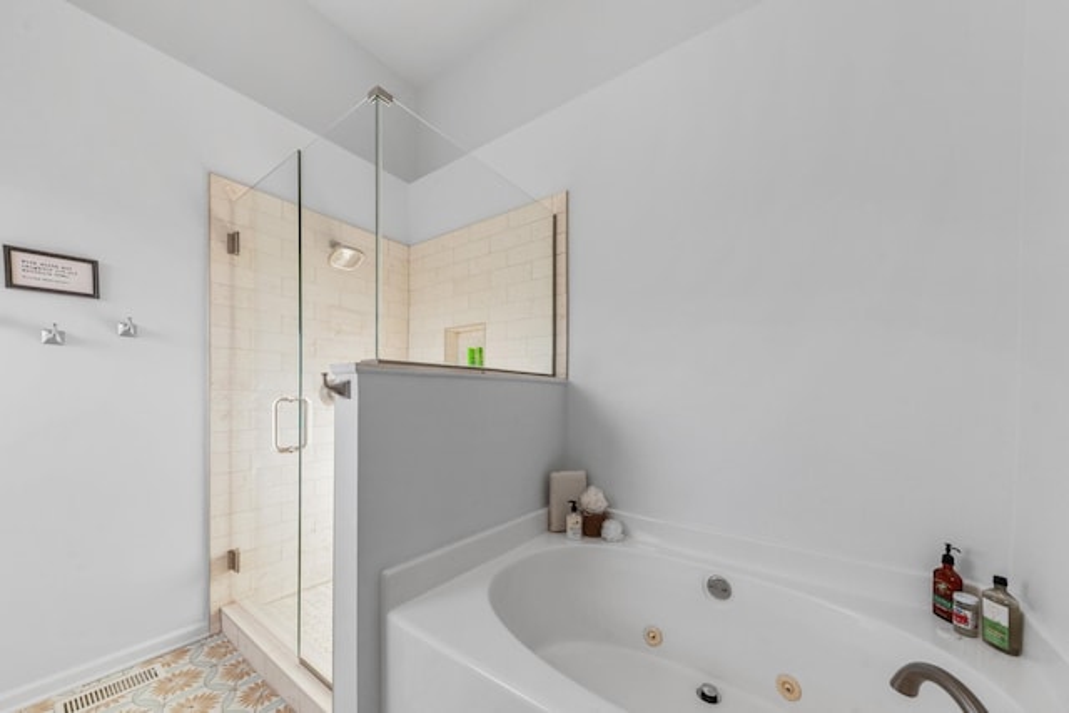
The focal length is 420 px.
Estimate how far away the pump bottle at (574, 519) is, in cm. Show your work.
Edges: (573, 500), (573, 539)
Real size ≈ 16.6 cm
Apparent size = 539 − 500 = 39 px
Distance = focal length × real size ÷ apparent size = 420 × 16.6 ÷ 39 = 178.8 cm
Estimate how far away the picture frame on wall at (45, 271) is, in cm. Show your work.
Edges: (4, 266), (99, 277)
Real size ≈ 34.3 cm
Apparent size = √((99 − 4)² + (277 − 266)²) = 96 px
Distance = focal length × real size ÷ apparent size = 420 × 34.3 ÷ 96 = 150.1 cm
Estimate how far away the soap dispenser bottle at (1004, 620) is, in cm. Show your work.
Edges: (1002, 575), (1002, 652)
Real size ≈ 19.0 cm
Apparent size = 652 − 575 = 77 px
Distance = focal length × real size ÷ apparent size = 420 × 19.0 ÷ 77 = 103.6 cm
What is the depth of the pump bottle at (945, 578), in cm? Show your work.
Edges: (947, 543), (947, 622)
Real size ≈ 22.0 cm
Apparent size = 622 − 543 = 79 px
Distance = focal length × real size ÷ apparent size = 420 × 22.0 ÷ 79 = 117.0 cm
